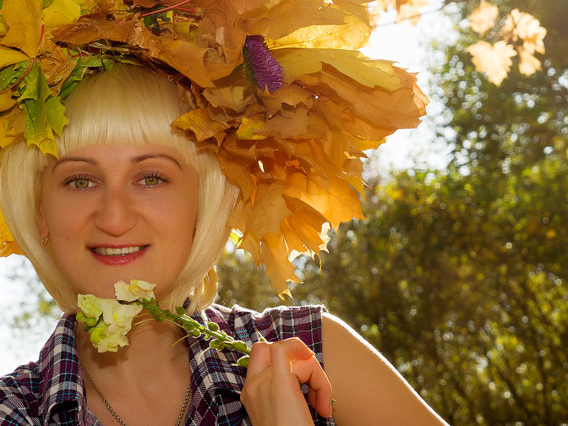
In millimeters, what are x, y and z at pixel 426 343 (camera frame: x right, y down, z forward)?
(1208, 1110, 6911)

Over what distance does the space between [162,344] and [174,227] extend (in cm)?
38

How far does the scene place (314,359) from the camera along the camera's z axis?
65.1 inches

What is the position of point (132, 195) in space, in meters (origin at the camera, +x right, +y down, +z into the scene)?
(-0.34, -0.04, 1.80)

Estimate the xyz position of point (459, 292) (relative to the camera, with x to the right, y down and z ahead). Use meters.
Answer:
(1.49, 0.67, 6.94)

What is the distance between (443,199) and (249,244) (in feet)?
17.3

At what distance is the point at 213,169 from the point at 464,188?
548 centimetres

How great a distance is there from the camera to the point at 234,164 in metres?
1.91

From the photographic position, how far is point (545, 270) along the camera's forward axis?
7073 millimetres

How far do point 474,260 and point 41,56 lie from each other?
5740mm

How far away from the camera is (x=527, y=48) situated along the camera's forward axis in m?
3.75

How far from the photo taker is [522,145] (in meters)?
7.34

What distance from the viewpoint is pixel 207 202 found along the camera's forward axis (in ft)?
6.38

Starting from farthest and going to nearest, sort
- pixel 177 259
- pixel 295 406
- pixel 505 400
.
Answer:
pixel 505 400 → pixel 177 259 → pixel 295 406

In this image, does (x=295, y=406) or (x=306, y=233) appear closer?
(x=295, y=406)

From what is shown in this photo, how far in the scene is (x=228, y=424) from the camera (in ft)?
6.33

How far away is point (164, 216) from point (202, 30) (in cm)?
42

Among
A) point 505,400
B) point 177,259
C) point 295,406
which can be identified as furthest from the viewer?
point 505,400

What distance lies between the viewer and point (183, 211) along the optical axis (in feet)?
6.12

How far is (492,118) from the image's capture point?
7422 millimetres

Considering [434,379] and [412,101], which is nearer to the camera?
[412,101]

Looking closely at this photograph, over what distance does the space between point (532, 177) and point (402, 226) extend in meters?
1.31
